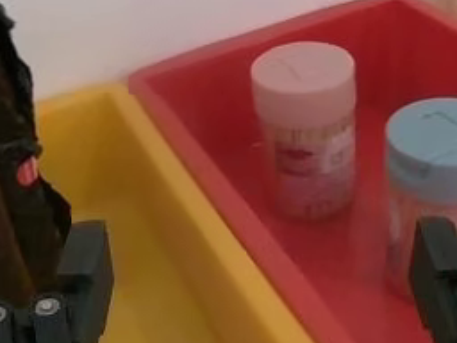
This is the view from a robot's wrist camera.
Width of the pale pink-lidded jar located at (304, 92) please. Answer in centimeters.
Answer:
roughly 4.4 cm
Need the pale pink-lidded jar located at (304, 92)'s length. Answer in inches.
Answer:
Somewhere around 3.5 in.
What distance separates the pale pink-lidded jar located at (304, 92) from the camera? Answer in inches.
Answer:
About 12.6 in from the camera.
